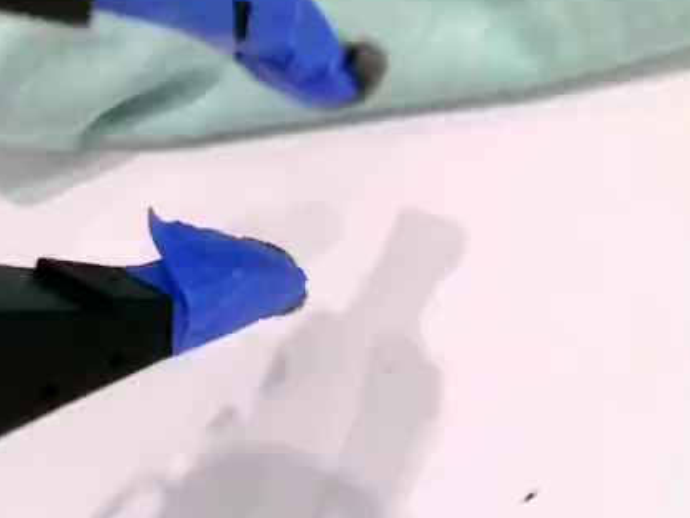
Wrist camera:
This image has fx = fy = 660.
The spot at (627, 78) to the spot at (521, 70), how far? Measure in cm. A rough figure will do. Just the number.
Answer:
3
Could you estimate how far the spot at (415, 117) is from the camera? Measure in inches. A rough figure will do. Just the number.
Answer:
8
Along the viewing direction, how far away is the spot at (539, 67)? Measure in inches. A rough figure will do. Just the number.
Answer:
7
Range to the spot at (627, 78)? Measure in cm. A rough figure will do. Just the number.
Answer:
17
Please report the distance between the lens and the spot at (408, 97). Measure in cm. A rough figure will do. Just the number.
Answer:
20
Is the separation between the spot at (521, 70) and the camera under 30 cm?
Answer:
Yes
